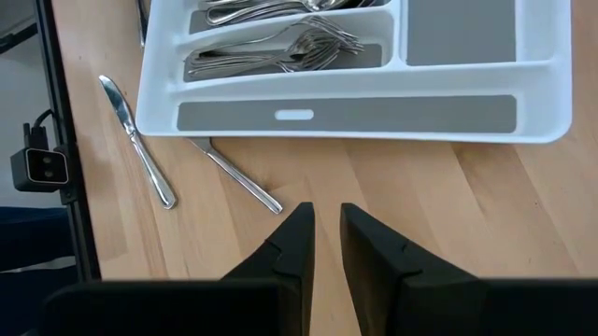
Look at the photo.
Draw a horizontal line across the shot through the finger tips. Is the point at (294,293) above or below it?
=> Below.
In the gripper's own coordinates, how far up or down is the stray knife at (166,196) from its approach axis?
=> Down by 98 mm.
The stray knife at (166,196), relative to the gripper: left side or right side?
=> Left.
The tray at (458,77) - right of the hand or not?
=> Yes.
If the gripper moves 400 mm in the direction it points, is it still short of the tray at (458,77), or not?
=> No.
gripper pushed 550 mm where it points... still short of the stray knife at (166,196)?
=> No.
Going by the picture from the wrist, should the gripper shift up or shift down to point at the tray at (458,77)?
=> Up.
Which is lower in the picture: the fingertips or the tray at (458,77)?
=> The fingertips.
